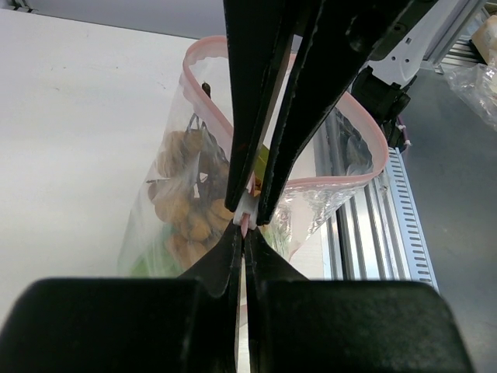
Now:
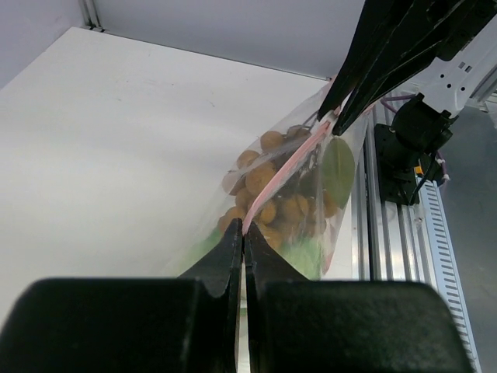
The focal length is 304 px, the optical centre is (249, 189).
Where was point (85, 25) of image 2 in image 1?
[7, 5]
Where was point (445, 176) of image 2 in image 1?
[406, 141]
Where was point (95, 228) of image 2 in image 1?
[43, 235]
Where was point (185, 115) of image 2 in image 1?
[134, 100]
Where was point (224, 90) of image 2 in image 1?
[175, 70]
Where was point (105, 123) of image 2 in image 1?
[43, 117]
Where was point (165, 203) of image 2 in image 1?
[120, 198]
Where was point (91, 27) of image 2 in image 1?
[15, 7]
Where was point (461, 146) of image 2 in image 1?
[420, 110]
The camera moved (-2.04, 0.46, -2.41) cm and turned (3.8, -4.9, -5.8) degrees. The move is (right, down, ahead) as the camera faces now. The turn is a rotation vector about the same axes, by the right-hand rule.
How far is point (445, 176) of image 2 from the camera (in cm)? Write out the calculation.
In image 1: (406, 141)
Lens distortion: small
Without the rotation = (406, 141) rotated by (-3.8, 4.9, 5.8) degrees = (443, 178)
Parallax in x = 443 - 445 = -2 px, too small to triangulate
Depth by eye ≈ 58.7 cm
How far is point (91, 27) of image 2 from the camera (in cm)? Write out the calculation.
In image 1: (15, 7)
Lens distortion: small
Without the rotation = (15, 7) rotated by (-3.8, 4.9, 5.8) degrees = (78, 23)
Parallax in x = 78 - 91 = -13 px
Pixels from centre = 78 - 249 = -171 px
Depth = (focal length · move right - pixels from centre · move ahead) / parallax = (304 · (-2.04) - (-171) · (-2.41)) / (-13) = (-620.16 - 412.11) / (-13) = -1032.27 / (-13) = 79.4 cm
